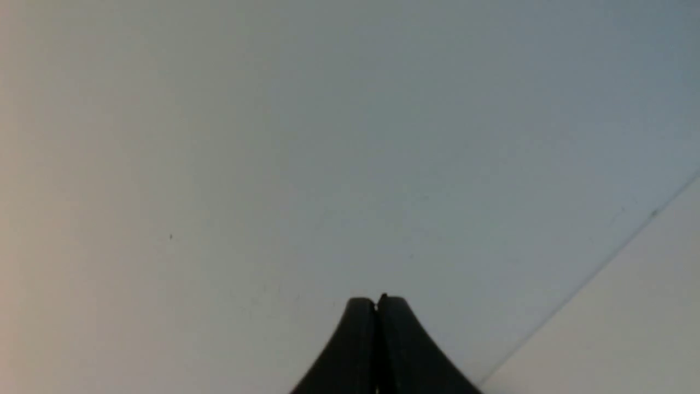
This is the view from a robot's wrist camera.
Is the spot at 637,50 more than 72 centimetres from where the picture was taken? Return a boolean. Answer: false
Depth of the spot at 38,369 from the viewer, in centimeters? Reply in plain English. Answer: 64.6 centimetres from the camera.
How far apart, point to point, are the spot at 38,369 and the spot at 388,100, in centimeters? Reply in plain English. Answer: Around 56.6 centimetres, point to point.
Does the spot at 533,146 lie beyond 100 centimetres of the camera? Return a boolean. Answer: false
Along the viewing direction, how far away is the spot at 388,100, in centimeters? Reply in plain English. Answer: Estimated at 54.1 centimetres.
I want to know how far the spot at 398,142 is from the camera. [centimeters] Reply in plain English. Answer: About 54.9 centimetres.
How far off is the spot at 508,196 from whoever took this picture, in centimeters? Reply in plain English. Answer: Approximately 55.0 centimetres.
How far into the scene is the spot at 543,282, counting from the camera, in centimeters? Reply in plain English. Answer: I'd say 56.8 centimetres.
